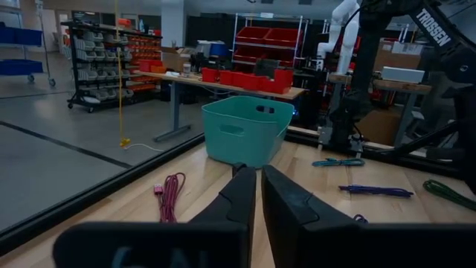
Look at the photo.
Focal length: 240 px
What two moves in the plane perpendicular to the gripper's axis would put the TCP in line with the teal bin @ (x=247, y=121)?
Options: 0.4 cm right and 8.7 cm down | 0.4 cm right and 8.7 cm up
0.4 cm right and 8.7 cm down
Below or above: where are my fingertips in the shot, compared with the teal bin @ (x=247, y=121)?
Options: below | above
below
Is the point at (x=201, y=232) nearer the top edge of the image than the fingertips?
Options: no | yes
no
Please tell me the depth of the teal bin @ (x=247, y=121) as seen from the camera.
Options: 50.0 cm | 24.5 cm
50.0 cm
